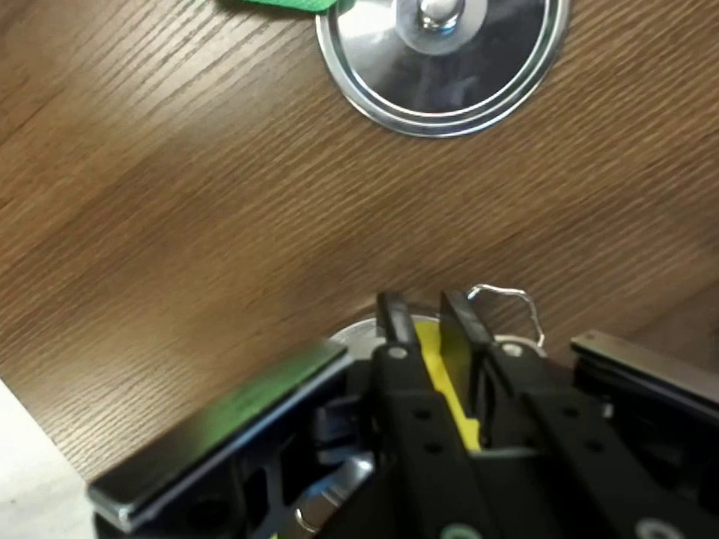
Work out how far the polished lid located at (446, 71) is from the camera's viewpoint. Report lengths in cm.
22.1
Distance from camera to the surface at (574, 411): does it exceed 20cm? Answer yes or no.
no
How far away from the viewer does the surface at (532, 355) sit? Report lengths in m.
0.131
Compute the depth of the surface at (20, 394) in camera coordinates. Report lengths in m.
0.280
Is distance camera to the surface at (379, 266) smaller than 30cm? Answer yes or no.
yes
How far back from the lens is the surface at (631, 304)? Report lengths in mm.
236
